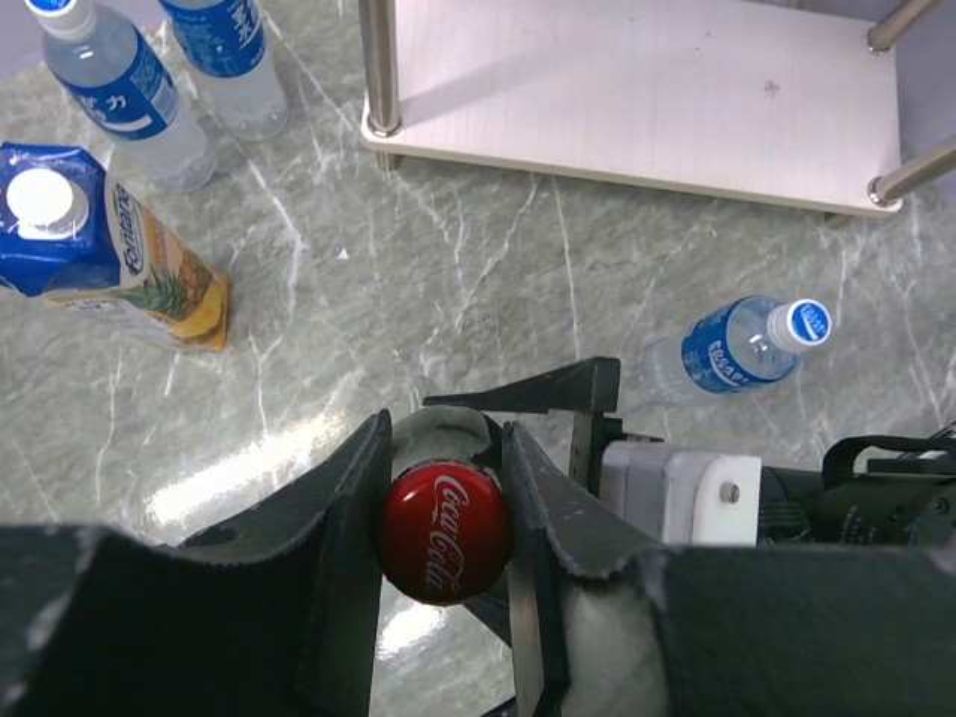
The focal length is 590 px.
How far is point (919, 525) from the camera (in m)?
0.170
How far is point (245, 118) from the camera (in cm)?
51.8
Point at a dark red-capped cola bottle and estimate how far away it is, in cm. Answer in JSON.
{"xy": [436, 489], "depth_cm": 9.7}
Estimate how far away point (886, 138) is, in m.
0.552
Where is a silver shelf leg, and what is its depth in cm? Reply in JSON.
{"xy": [380, 90], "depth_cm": 44.2}
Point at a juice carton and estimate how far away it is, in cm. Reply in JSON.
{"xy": [84, 247], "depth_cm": 30.0}
